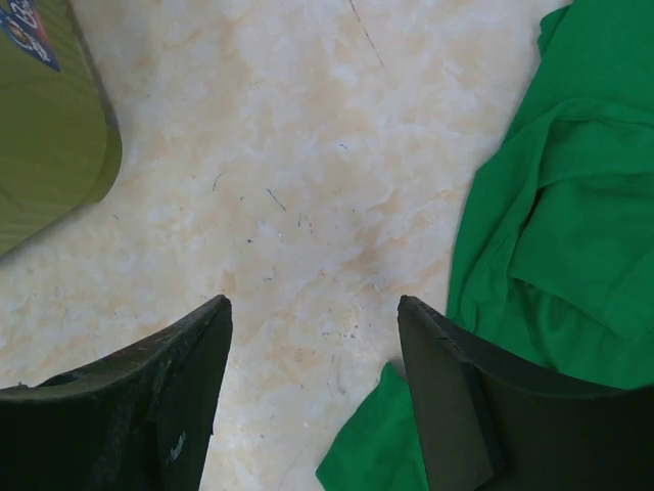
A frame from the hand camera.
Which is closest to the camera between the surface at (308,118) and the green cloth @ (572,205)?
The green cloth @ (572,205).

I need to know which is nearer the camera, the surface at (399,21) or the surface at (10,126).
The surface at (10,126).

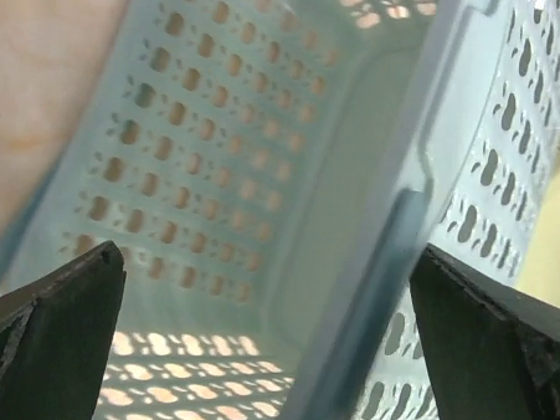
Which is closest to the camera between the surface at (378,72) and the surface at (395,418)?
The surface at (395,418).

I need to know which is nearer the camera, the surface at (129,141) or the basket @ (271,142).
The surface at (129,141).

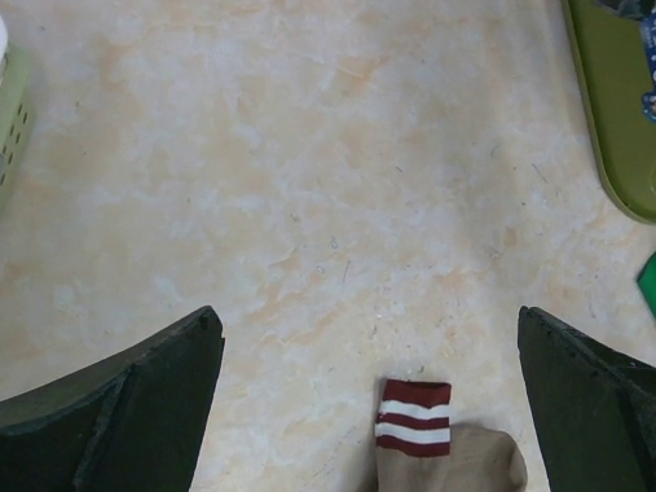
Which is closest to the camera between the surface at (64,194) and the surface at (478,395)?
The surface at (64,194).

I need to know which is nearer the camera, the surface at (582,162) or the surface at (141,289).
The surface at (141,289).

